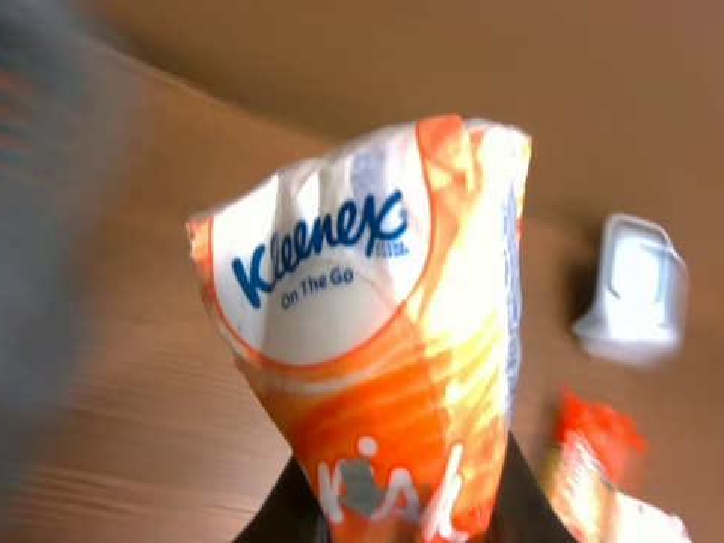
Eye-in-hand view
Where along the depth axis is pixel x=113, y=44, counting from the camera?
52.7 cm
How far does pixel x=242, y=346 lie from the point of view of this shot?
6.9 cm
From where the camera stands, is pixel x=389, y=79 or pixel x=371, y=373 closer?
pixel x=371, y=373
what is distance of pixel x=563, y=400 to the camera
49.4 cm
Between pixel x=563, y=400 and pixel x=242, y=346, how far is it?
49.7 cm
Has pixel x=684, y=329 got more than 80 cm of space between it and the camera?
nope
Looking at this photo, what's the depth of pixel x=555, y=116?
49.8 cm
